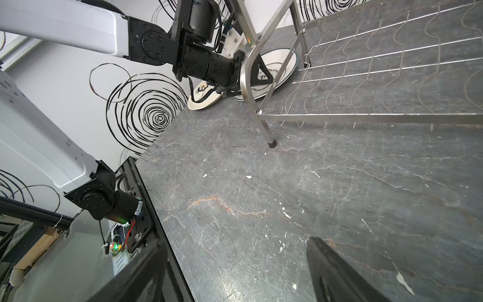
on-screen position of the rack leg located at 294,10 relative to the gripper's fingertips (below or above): Above.
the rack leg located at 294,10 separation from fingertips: 0.411 metres.
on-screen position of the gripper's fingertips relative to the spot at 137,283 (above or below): Above.
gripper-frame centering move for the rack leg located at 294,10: Right 0.121 metres and up 0.169 metres.
